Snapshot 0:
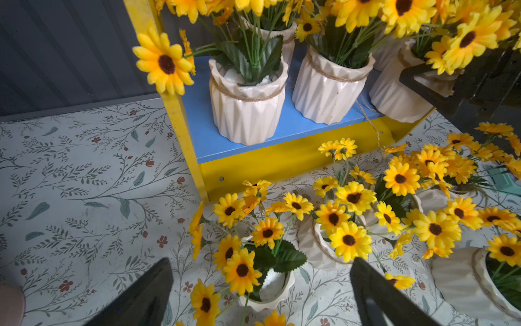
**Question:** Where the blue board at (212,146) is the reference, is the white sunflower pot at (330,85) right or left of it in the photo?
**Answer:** Right

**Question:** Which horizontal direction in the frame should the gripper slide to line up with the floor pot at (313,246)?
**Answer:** Right

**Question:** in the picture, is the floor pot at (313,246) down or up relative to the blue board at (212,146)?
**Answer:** Down

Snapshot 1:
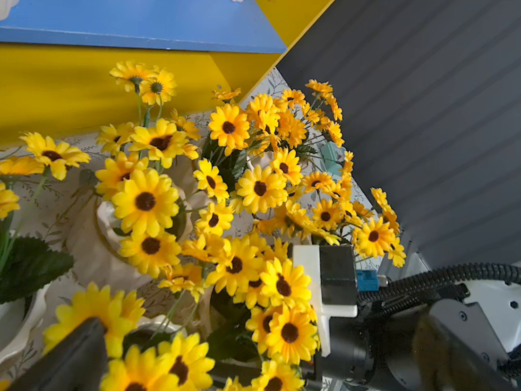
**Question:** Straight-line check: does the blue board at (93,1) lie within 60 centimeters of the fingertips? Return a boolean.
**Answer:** True

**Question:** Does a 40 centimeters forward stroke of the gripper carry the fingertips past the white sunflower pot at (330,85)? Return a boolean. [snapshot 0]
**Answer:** True

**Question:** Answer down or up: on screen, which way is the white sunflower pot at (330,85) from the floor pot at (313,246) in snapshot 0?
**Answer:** Up

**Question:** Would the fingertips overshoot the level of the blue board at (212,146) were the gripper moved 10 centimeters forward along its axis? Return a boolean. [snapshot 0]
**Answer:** False

